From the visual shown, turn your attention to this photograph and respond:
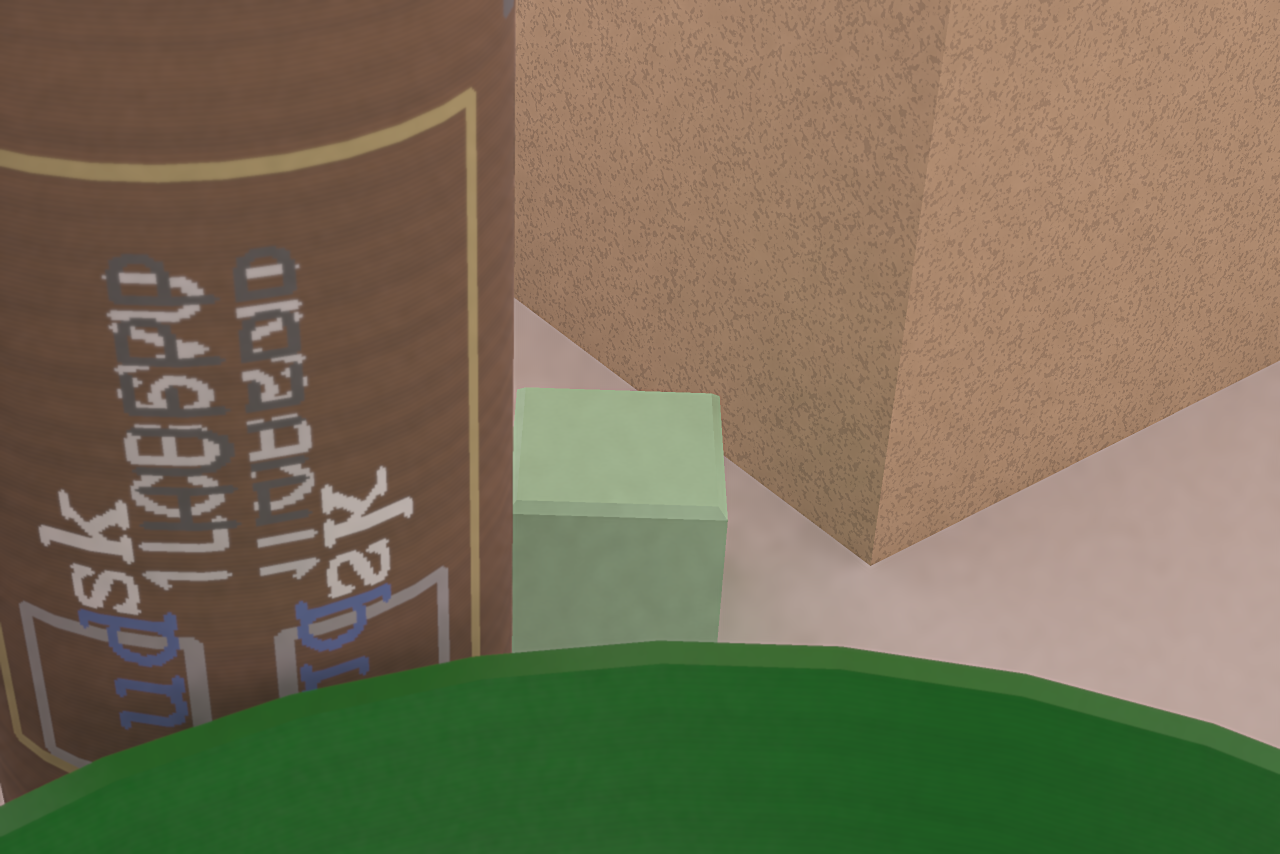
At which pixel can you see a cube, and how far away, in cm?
[616, 517], 24.4 cm

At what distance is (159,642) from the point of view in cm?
16.3

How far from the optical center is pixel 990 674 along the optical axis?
16.8cm

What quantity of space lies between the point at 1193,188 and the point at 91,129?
0.635 feet

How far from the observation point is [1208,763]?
0.162m

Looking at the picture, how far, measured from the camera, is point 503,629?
0.624 ft

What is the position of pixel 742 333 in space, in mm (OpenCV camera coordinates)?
(15, -14, 287)

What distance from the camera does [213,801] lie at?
15.8 cm

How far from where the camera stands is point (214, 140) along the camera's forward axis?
137mm

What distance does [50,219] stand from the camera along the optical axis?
140 mm

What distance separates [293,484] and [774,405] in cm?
13.9

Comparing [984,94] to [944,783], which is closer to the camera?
[944,783]

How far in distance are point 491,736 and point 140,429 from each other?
1.60 inches

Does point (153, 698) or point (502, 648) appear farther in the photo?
point (502, 648)

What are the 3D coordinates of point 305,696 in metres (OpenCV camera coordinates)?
(-0.028, 0.023, 0.162)

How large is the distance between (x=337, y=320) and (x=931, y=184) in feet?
0.381

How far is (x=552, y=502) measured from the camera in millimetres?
244
